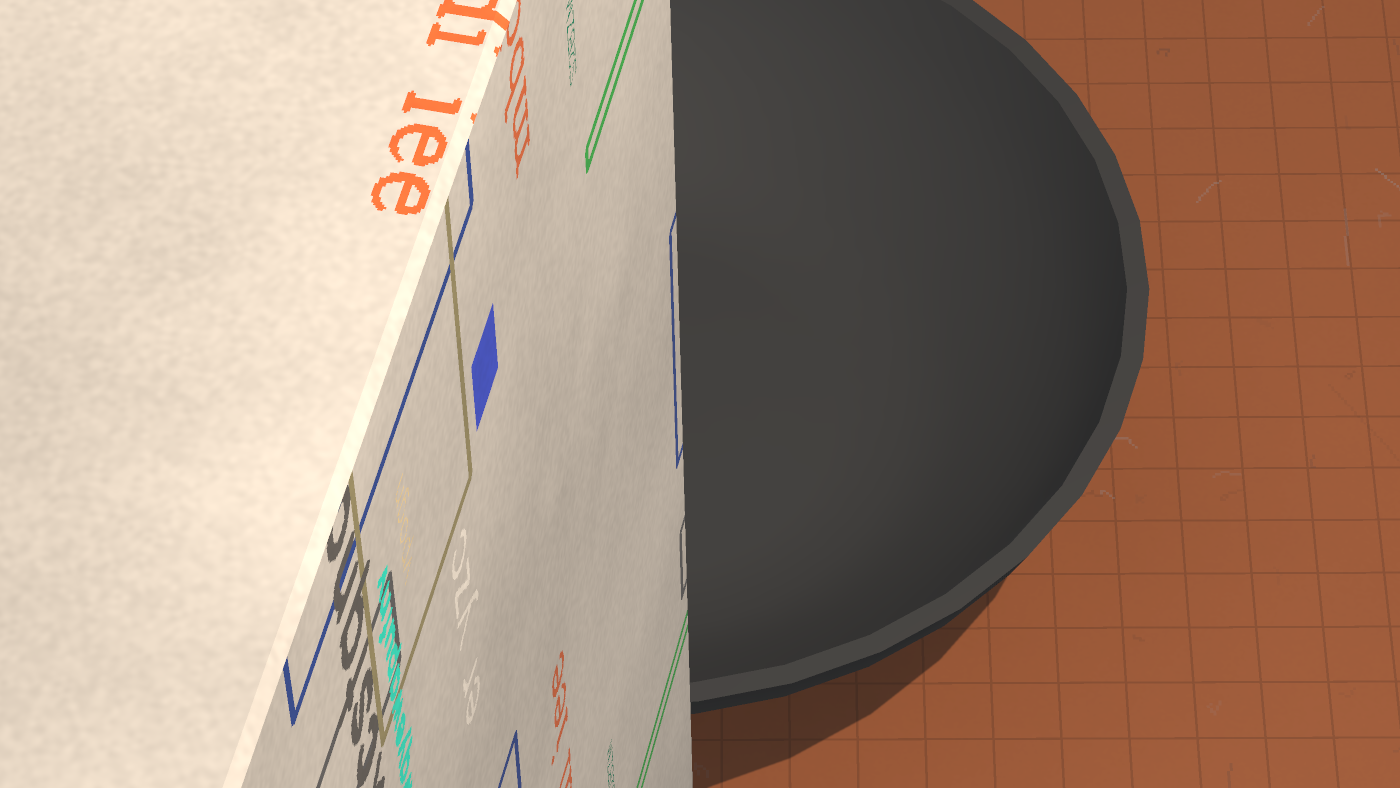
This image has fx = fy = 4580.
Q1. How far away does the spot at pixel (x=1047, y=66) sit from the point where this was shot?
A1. Close to 64.5 cm.

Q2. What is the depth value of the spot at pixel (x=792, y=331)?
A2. The camera is 65.4 cm from the spot at pixel (x=792, y=331).

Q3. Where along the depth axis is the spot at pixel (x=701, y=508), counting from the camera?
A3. Somewhere near 63.5 cm.

